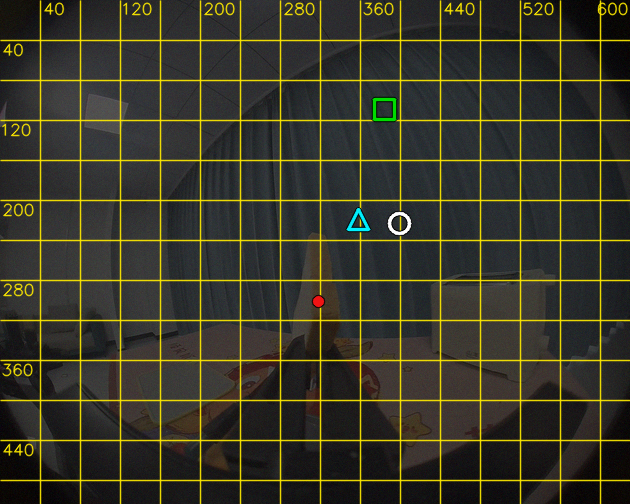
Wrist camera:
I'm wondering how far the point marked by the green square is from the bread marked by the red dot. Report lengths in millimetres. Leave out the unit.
1238

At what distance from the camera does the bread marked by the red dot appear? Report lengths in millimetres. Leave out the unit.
74

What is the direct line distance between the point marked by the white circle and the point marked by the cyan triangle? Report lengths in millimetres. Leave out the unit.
228

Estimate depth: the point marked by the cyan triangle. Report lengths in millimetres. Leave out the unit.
943

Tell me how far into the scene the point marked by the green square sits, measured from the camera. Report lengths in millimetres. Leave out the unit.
815

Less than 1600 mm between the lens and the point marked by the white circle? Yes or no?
Yes.

